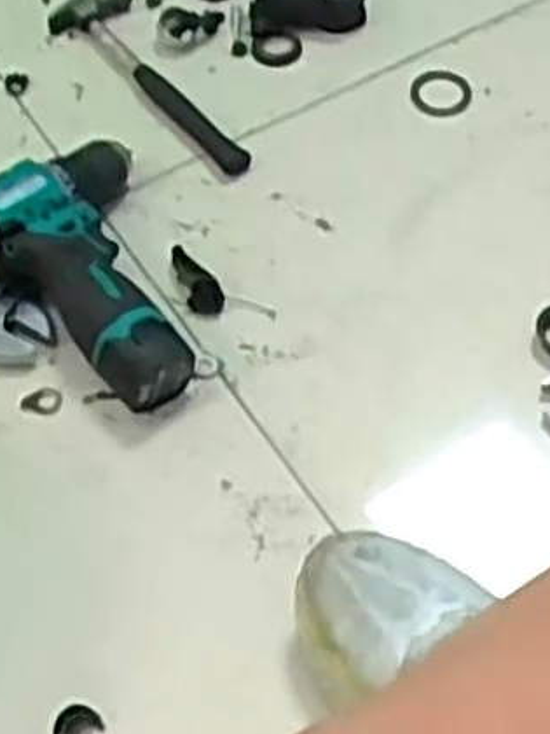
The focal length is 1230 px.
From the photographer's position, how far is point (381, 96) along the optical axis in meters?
0.980

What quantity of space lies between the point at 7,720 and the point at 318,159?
456 millimetres

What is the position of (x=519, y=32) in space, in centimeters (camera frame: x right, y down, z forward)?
(21.0, -28.7, 103.1)

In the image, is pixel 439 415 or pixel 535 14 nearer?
pixel 439 415

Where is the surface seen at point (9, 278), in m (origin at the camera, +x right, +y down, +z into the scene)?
(-0.179, -0.060, 0.850)

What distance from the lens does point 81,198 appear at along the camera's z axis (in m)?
0.865

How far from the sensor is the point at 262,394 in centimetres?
83.5

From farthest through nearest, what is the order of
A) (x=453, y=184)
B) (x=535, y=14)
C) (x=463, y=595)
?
(x=535, y=14) → (x=453, y=184) → (x=463, y=595)

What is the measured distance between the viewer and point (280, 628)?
2.459 feet

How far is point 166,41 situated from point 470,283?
33.4 cm

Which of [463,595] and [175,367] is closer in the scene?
[463,595]

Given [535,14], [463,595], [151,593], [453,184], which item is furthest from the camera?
[535,14]

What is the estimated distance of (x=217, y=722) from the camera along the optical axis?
719mm

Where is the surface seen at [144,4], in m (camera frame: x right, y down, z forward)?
(-0.111, -0.305, 1.027)

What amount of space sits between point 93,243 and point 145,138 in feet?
0.422

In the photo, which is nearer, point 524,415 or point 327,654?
point 327,654

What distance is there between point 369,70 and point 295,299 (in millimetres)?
242

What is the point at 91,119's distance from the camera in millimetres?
966

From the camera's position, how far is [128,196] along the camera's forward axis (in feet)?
3.040

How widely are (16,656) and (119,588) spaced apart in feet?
0.227

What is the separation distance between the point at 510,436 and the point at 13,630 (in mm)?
328

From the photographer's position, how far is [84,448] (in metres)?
0.818

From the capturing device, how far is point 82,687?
730 millimetres
